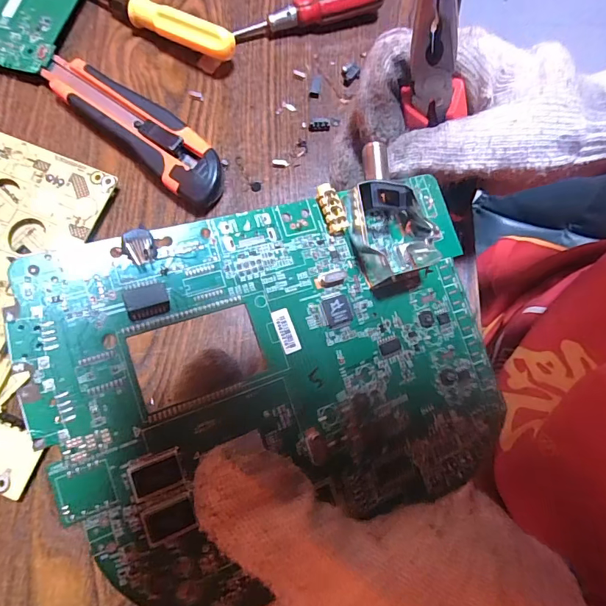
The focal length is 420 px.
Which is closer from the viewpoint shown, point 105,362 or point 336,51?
point 105,362

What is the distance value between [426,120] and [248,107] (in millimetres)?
150

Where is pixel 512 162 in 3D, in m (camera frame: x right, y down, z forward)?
(0.094, -0.063, 0.190)

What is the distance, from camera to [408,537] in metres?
0.123

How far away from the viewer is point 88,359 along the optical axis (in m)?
0.123

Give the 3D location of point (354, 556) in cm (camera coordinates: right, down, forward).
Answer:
(1.4, 6.8, 11.3)

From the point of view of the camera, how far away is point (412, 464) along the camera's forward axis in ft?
0.499

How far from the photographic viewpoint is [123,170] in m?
0.287

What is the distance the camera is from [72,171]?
0.897 ft

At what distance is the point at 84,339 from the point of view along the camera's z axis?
0.123 meters

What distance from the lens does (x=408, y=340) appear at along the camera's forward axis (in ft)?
0.530

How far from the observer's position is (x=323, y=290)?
153 mm

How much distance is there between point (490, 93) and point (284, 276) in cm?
13.1

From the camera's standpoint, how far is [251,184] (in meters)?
0.286

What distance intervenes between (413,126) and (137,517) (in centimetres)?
19.0

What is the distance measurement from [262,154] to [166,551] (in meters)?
0.244

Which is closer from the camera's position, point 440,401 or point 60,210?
point 440,401

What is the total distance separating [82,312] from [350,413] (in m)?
0.092

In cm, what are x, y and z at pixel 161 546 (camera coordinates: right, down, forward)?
(-4.0, 6.9, 12.0)

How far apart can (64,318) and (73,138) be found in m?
0.225

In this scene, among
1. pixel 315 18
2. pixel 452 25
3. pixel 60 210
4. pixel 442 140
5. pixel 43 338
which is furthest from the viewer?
pixel 315 18

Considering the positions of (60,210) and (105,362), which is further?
(60,210)

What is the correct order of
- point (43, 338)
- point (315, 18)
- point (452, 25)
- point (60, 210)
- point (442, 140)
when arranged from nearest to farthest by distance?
point (43, 338)
point (452, 25)
point (442, 140)
point (60, 210)
point (315, 18)
